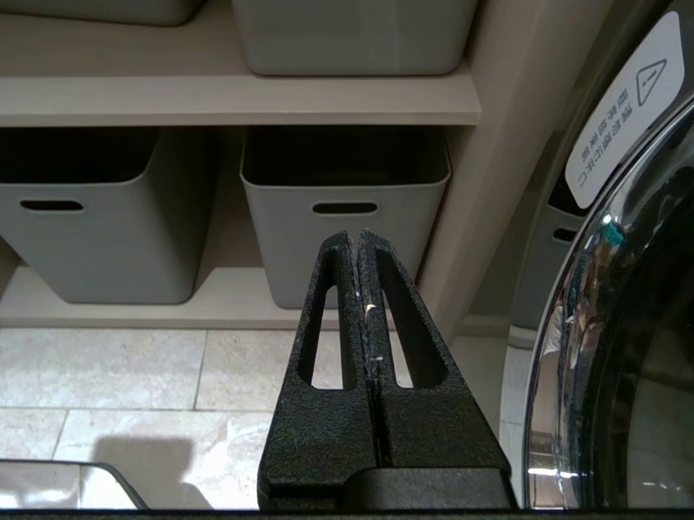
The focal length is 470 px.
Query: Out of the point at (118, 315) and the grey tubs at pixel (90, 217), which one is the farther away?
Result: I'd go with the point at (118, 315).
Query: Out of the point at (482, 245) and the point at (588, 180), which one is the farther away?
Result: I'd go with the point at (482, 245).
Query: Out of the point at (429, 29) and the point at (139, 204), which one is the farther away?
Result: I'd go with the point at (139, 204).
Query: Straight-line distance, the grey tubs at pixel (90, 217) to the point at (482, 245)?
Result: Close to 494 mm.
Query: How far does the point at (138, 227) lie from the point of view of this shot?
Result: The point at (138, 227) sits about 618 mm away.
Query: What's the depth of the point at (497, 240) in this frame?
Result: About 538 mm from the camera.
